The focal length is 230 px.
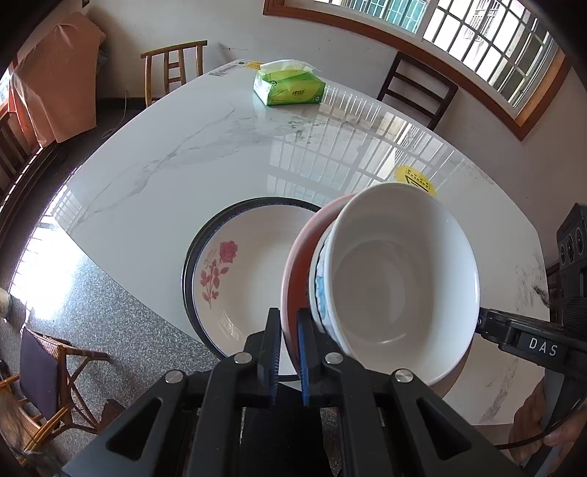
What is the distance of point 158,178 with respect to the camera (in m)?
0.282

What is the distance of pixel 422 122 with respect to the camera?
898 millimetres

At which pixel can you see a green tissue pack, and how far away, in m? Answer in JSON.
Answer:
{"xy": [290, 86], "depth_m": 0.363}

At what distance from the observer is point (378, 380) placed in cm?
7.1

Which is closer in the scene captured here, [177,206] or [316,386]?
[316,386]

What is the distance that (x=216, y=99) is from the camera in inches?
15.28

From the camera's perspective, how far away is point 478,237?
344 millimetres

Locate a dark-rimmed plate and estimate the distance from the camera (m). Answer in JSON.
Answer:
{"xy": [242, 279], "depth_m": 0.229}

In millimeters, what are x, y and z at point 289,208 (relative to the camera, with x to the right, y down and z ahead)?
(0, -49, 243)

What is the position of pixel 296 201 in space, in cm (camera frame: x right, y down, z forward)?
(0.8, -5.9, 25.6)

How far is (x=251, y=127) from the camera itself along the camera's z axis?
1.162ft

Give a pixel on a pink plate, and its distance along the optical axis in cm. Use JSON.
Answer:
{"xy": [295, 264], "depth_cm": 12.2}

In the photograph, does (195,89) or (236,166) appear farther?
(195,89)

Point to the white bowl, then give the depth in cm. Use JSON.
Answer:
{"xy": [400, 279], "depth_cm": 15.0}

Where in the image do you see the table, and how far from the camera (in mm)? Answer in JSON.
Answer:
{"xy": [176, 173], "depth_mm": 289}

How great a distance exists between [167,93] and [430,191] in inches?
57.46

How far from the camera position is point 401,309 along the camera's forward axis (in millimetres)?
147

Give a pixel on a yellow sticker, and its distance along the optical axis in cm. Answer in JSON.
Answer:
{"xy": [416, 178], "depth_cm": 37.3}

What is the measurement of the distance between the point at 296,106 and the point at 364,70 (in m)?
0.778

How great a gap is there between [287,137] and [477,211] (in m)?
0.453

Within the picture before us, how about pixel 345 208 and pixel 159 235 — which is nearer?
pixel 345 208

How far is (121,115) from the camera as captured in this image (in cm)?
129.8

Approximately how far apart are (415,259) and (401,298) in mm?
31
